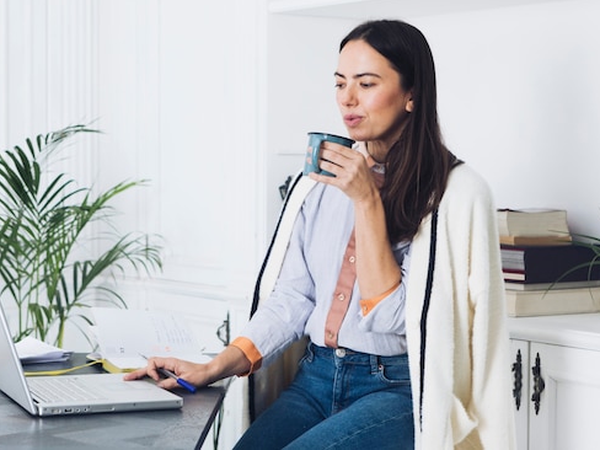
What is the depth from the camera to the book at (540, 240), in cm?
279.3
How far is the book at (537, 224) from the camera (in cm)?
279.9
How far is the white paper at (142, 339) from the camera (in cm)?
240.2
